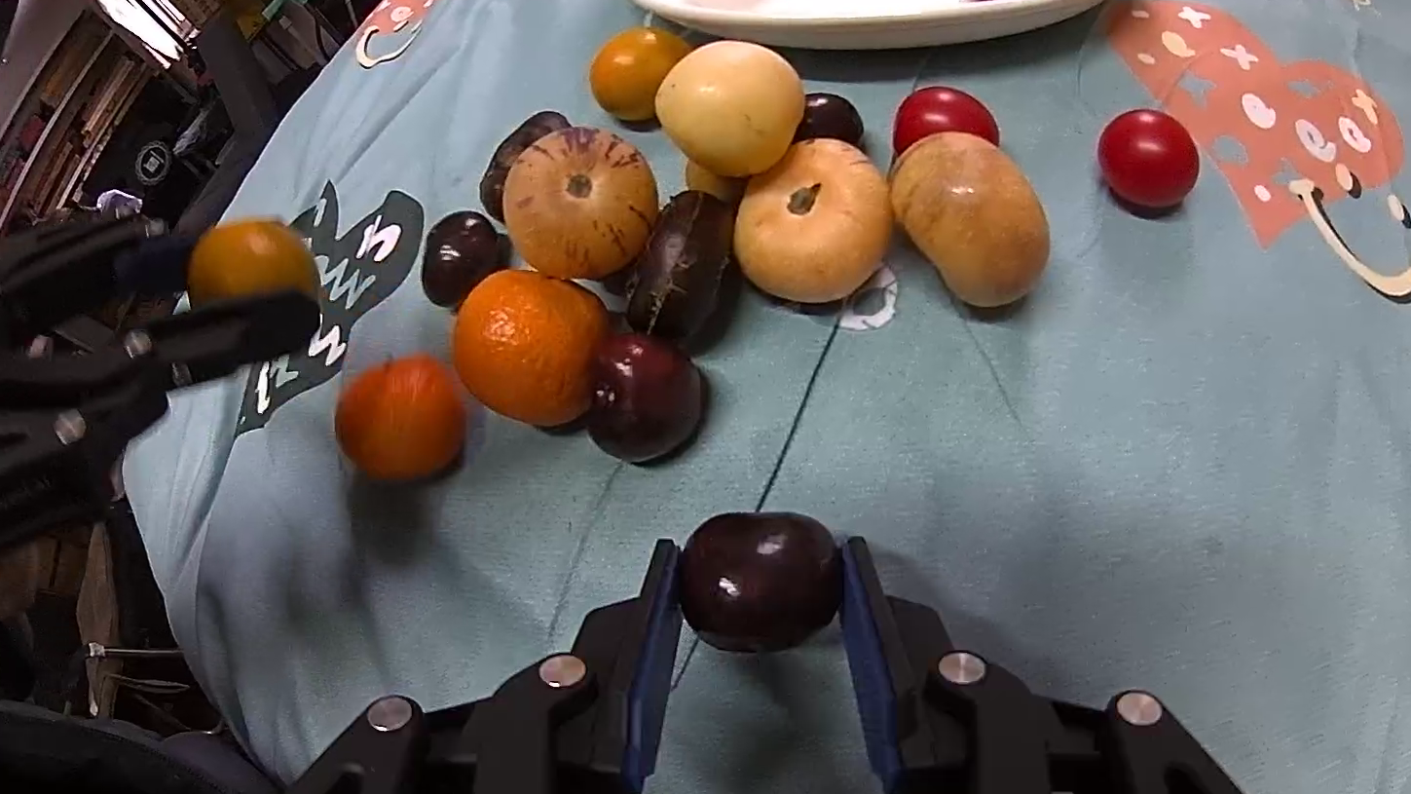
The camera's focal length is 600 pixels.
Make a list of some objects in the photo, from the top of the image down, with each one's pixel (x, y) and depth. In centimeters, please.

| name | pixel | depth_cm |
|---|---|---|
| pale yellow fruit | [733, 108] | 13.4 |
| red cherry tomato | [927, 111] | 15.4 |
| red cherry tomato | [1148, 159] | 13.6 |
| pale yellow fruit | [729, 190] | 16.3 |
| pale yellow fruit | [965, 205] | 12.4 |
| pale yellow fruit | [813, 227] | 14.7 |

